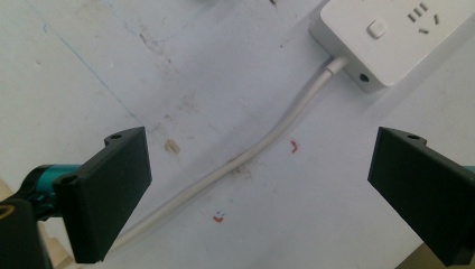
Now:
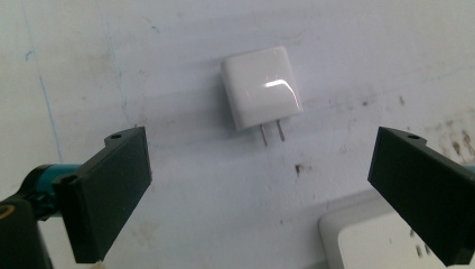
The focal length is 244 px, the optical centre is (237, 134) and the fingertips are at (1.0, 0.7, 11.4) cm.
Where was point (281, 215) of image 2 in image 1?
[279, 42]
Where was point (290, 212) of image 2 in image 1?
[285, 35]
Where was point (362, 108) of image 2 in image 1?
out of view
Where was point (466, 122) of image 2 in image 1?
out of view
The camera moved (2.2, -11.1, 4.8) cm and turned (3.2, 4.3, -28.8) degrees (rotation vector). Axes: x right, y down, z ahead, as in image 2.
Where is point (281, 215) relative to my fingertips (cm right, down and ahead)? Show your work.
Same point in image 1: (279, 42)
Lens distortion: small
Corrected for the turn = (279, 42) rotated by (-3.2, -4.3, 28.8) degrees = (295, 84)
Parallax in y = 84 − 215 = -131 px
Pixels from centre = 84 − 134 = -50 px
Depth = (focal length × move down − pixels from centre × move ahead) / parallax = (244 × (-11.1) − (-50) × 4.8) / (-131) = (-2708.4 − (-240)) / (-131) = -2468.4 / (-131) = 18.8 cm
Right of the camera = (x − centre x) × depth / focal length = (281 − 237) × 18.8 / 244 = 3.4 cm
Down from the camera = (y − centre y) × depth / focal length = (215 − 134) × 18.8 / 244 = 6.2 cm
Offset = (right, down, depth) − fingertips = (3.4, 6.2, 18.8) − (1.0, 0.7, 11.4) = (2.4, 5.5, 7.4) cm
Would closing now pinch that exact spot? no
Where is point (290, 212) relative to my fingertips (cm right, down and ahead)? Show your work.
Same point in image 1: (285, 35)
Lens distortion: small
Corrected for the turn = (285, 35) rotated by (-3.2, -4.3, 28.8) degrees = (303, 81)
Parallax in y = 81 − 212 = -131 px
Pixels from centre = 81 − 134 = -53 px
Depth = (focal length × move down − pixels from centre × move ahead) / parallax = (244 × (-11.1) − (-53) × 4.8) / (-131) = (-2708.4 − (-254.4)) / (-131) = -2454 / (-131) = 18.7 cm
Right of the camera = (x − centre x) × depth / focal length = (290 − 237) × 18.7 / 244 = 4.1 cm
Down from the camera = (y − centre y) × depth / focal length = (212 − 134) × 18.7 / 244 = 6.0 cm
Offset = (right, down, depth) − fingertips = (4.1, 6.0, 18.7) − (1.0, 0.7, 11.4) = (3.1, 5.3, 7.3) cm
Would closing now pinch that exact spot? no
